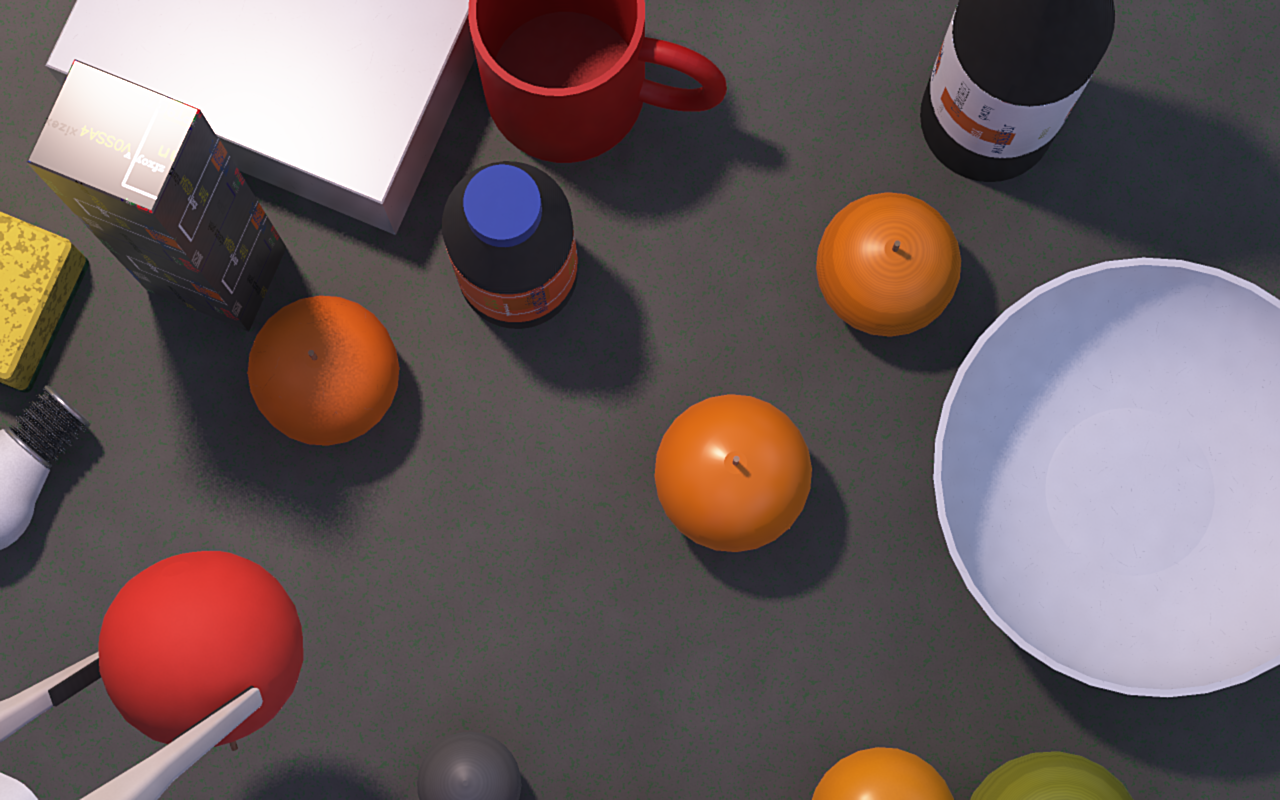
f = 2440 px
[request] Is the mug seen at (574, 59) more than 0.6 metres from where the picture was taken? Yes or no?
[reply] Yes.
[request] Is the box seen at (159, 193) more than 0.39 metres from where the picture was taken? Yes or no?
[reply] Yes.
[request] Could you estimate how far the bowl seen at (1123, 476) is from the camera?
[reply] About 1.046 metres.
[request] Estimate the camera's range to the bottle seen at (511, 244).
[reply] About 0.957 metres.
[request] i need the depth for the point at (590, 417)
[reply] About 1.055 metres.
[request] I want to know how far the point at (399, 75) is from the camera.
[reply] About 1.024 metres.
